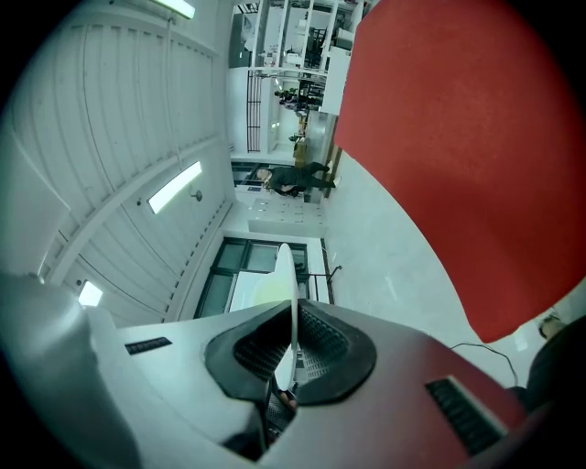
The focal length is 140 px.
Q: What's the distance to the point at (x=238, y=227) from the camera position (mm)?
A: 3245
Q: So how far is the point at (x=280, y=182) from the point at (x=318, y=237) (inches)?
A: 61.8
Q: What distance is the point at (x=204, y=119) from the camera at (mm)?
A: 1960
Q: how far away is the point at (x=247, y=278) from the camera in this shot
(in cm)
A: 208.8
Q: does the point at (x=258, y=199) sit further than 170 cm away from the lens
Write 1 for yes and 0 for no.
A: 1
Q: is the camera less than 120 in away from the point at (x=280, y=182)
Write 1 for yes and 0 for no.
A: 1
